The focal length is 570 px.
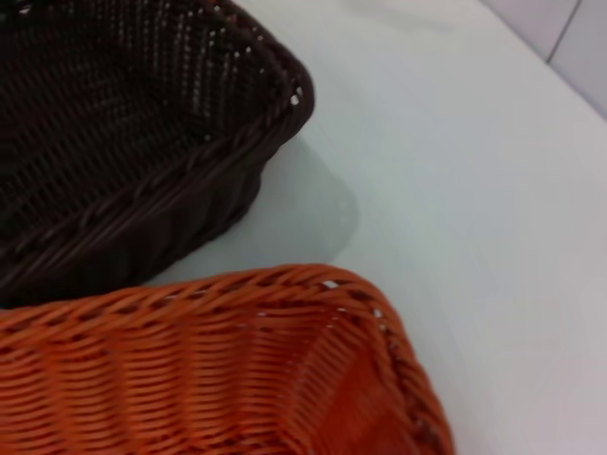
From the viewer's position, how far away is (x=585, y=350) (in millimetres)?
295

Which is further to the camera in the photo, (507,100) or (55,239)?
(507,100)

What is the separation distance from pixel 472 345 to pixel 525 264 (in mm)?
63

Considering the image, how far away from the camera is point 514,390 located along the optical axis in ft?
0.921

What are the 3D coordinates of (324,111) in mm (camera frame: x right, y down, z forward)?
(10, -78, 382)

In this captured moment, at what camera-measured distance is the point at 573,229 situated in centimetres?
34.1

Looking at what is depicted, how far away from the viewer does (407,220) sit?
0.337m

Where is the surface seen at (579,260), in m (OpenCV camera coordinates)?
(0.153, 0.018, 0.330)

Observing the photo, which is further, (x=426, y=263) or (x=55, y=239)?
(x=426, y=263)

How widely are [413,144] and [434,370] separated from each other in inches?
5.94

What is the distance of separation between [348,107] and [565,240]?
0.520 ft

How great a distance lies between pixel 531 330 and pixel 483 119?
0.153 meters

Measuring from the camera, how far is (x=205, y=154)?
0.246 m

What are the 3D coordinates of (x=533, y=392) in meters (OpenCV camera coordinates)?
(0.108, 0.079, 0.280)

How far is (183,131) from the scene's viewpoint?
14.57 inches

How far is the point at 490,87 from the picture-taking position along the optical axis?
40.6 centimetres

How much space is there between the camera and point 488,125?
38.5 cm

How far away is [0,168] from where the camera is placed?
338 millimetres

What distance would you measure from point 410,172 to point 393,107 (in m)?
0.056

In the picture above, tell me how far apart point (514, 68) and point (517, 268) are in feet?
0.566

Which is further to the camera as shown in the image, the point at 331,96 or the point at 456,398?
the point at 331,96
